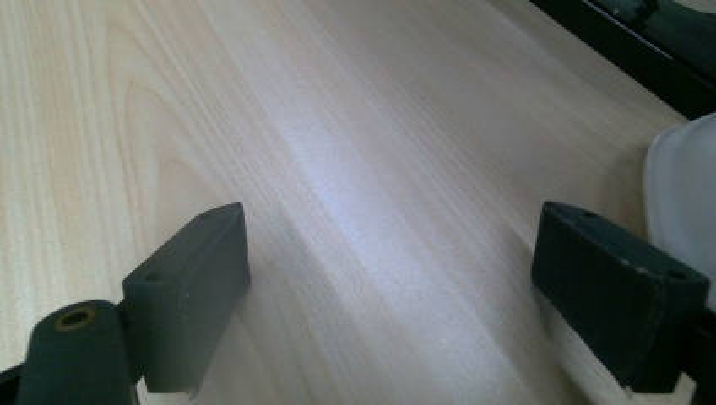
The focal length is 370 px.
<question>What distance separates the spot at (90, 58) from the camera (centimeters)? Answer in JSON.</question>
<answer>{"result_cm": 14.9}</answer>
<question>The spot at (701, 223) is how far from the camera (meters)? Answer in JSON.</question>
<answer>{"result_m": 0.108}</answer>
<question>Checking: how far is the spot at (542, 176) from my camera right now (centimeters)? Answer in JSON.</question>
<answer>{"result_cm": 11.7}</answer>
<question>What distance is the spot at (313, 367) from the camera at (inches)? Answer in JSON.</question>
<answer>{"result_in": 3.6}</answer>
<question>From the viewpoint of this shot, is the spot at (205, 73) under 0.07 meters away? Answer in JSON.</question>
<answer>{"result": false}</answer>
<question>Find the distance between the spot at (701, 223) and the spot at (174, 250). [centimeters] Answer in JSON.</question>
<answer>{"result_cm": 14.2}</answer>
